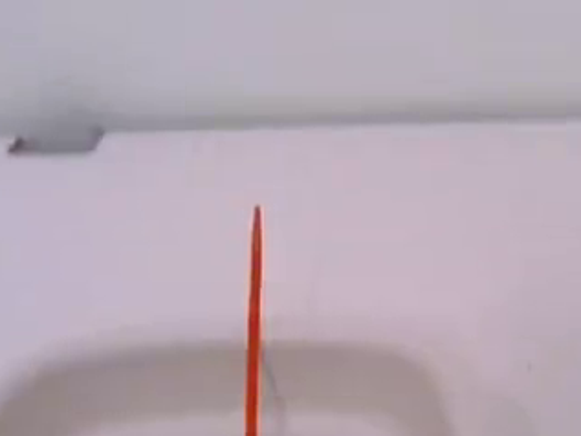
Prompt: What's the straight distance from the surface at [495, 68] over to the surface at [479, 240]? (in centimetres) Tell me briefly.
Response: Estimated: 18.4 cm.

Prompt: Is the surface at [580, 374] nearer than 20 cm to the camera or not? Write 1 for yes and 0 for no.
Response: 0

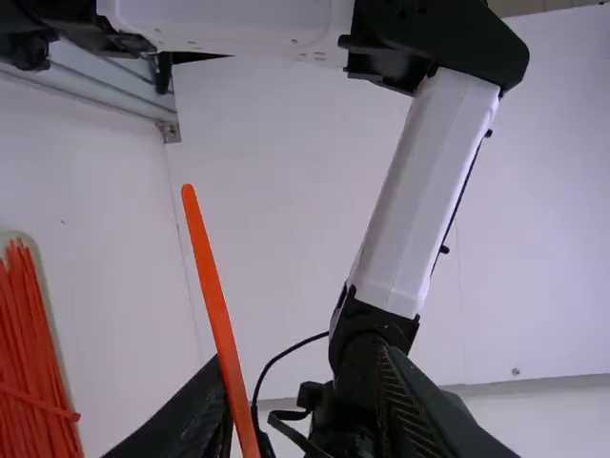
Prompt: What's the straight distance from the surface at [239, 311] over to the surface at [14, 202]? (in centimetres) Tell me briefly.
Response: Estimated: 51.7 cm.

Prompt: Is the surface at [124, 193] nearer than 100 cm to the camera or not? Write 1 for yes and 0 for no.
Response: 1

